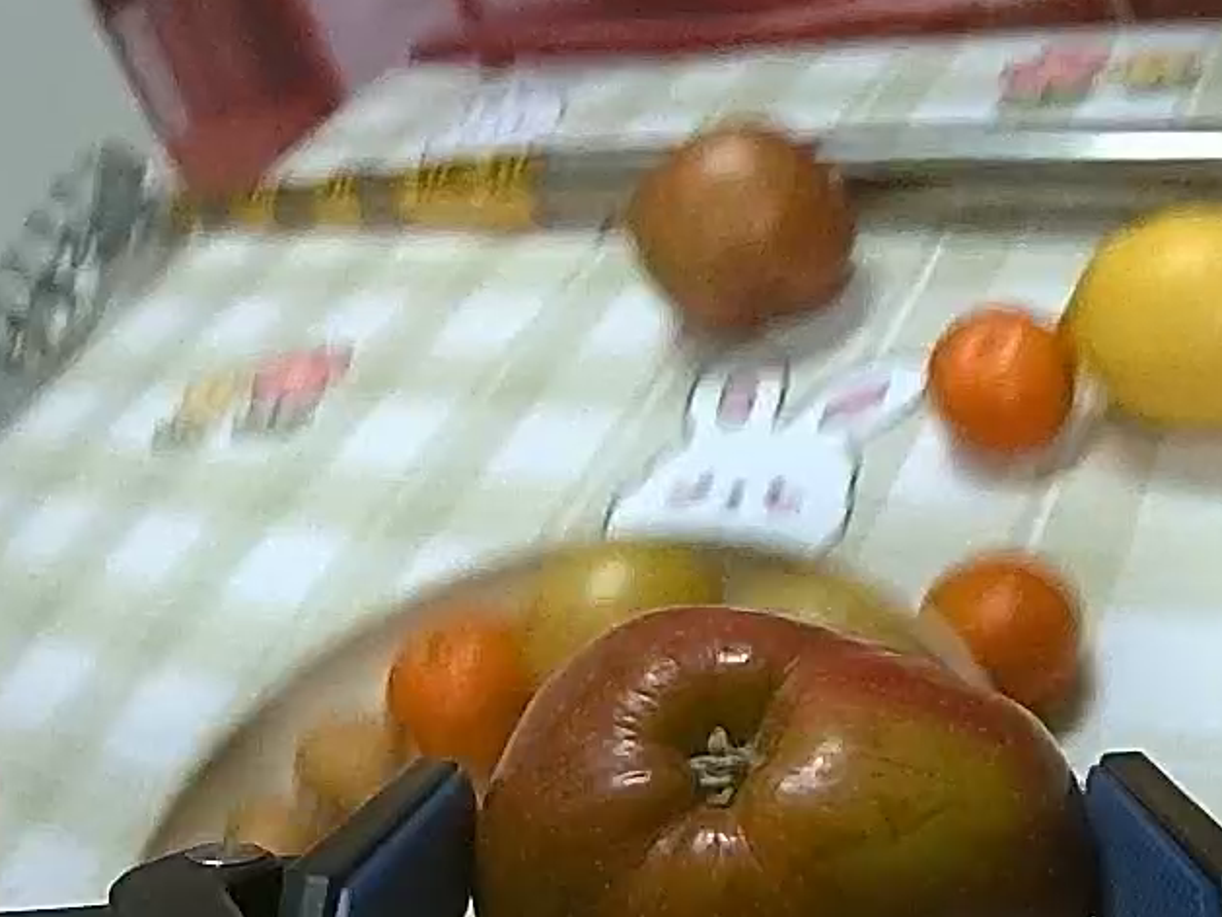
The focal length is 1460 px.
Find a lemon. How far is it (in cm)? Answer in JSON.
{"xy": [1197, 306], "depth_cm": 32.5}
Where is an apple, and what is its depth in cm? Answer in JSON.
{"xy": [787, 879], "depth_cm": 11.7}
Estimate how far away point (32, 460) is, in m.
0.536
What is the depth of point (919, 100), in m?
0.550
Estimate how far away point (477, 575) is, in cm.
34.7
